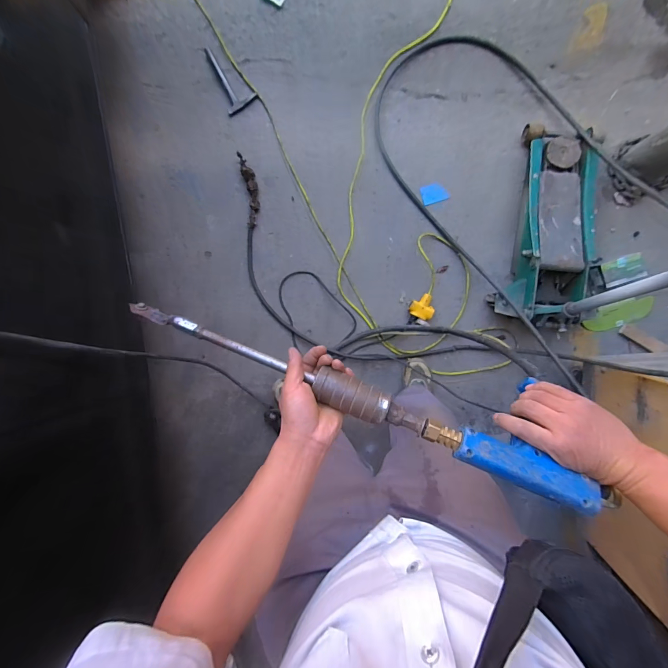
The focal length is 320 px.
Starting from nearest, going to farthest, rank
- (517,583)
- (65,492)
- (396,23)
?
(517,583), (65,492), (396,23)

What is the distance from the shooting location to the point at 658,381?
789mm

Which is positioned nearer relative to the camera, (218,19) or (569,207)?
(569,207)

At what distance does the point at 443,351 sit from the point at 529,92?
950 millimetres

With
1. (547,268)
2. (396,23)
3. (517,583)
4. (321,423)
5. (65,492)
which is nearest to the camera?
(517,583)

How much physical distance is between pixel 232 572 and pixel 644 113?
1706mm

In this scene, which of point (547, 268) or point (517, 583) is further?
point (547, 268)

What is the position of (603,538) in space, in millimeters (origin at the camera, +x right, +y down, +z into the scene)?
(823, 625, 990)

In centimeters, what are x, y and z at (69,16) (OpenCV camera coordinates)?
(-70.1, -84.1, 86.1)

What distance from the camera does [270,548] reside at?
0.355 meters

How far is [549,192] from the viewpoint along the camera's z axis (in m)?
1.050

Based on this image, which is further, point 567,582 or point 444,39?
point 444,39

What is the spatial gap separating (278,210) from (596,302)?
40.31 inches

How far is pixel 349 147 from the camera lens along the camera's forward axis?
1163 millimetres

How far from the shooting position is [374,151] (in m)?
1.141

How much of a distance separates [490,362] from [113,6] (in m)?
1.878

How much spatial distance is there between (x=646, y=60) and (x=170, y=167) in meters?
1.666

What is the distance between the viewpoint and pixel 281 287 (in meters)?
1.202

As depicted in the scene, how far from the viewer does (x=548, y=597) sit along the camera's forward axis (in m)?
0.286

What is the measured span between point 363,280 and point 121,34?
1.247 metres

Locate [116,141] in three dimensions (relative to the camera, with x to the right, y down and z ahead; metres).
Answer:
(-0.777, -0.689, 1.162)

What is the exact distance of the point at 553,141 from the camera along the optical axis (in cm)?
106.2

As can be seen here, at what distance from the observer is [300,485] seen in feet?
1.247
